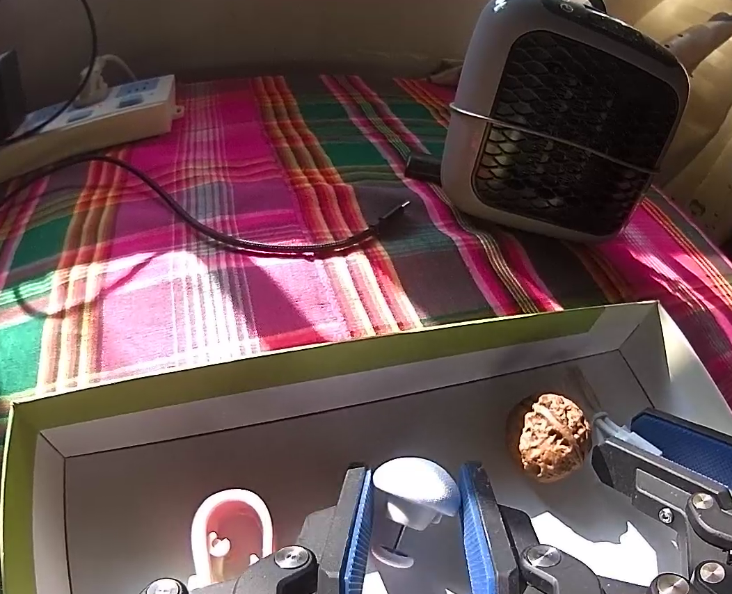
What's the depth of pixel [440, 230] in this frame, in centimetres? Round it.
22
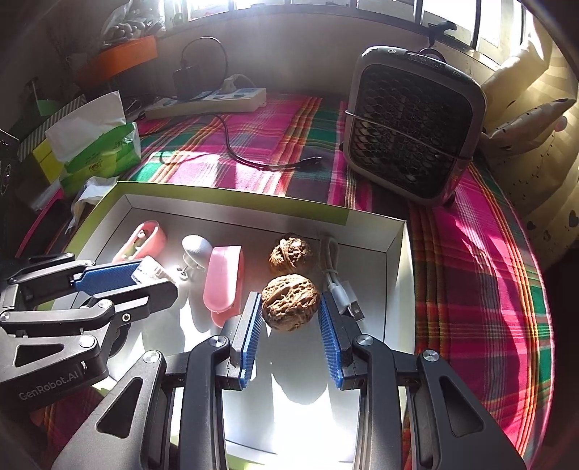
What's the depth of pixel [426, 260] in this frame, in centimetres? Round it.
15
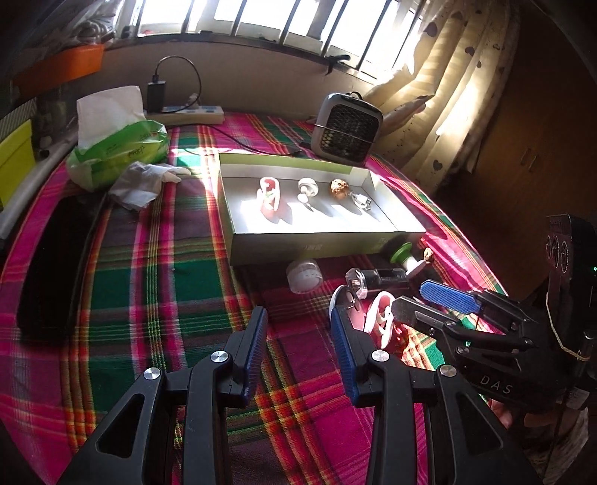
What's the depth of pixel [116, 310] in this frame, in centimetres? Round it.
13
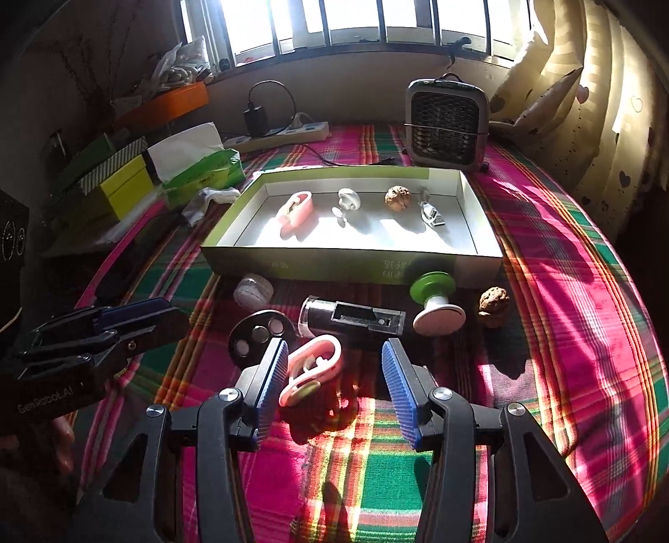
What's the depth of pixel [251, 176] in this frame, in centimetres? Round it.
38
